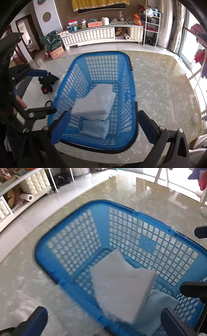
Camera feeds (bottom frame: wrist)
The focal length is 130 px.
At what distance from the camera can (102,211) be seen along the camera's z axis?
270 mm

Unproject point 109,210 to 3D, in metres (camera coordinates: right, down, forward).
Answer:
(0.012, -0.085, 0.262)

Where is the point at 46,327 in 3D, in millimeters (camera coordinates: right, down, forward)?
(-117, 150, 220)

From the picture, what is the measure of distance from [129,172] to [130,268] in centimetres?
195.4

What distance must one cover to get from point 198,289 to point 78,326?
23.3 centimetres

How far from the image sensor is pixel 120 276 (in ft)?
0.759

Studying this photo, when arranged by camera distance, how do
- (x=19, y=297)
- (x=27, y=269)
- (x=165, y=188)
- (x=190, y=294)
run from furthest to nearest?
(x=165, y=188) → (x=27, y=269) → (x=19, y=297) → (x=190, y=294)

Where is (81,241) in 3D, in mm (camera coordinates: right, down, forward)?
(-48, -22, 283)

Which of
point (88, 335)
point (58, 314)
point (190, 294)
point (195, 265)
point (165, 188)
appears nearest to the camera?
point (190, 294)

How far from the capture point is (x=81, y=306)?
0.469 ft

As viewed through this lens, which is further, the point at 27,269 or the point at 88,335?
the point at 27,269

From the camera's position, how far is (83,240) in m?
0.287

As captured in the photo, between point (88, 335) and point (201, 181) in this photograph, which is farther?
point (201, 181)

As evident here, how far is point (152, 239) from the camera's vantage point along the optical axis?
0.239m

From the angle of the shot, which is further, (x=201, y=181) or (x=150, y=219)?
(x=201, y=181)

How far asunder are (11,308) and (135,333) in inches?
12.36

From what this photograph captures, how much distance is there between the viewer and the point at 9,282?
320mm

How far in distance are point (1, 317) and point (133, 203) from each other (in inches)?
22.29

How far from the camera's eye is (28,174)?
1.133 metres

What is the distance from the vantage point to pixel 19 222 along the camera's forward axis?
4.080ft

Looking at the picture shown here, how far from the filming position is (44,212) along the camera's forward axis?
1273 millimetres

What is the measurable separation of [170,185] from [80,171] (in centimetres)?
120.6

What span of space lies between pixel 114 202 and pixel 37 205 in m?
1.475
